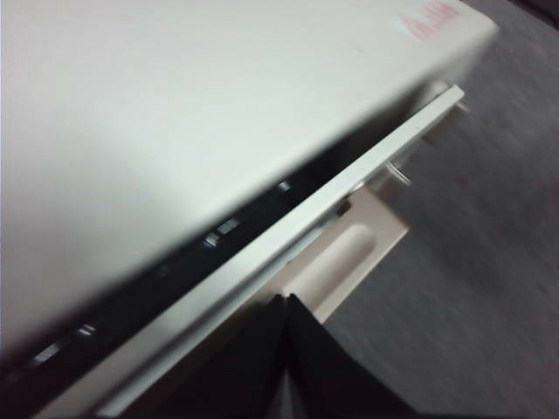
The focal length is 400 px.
The left/right gap between the gripper fingers and the beige handle at <349, 261> measures 2.1 centimetres right.
The forward offset of the beige handle at <349, 261> from the gripper's fingertips along the approach axis is 1.8 centimetres.
Centering the claw on the point at <286, 301> means moving it 0.1 centimetres left and 0.7 centimetres up.
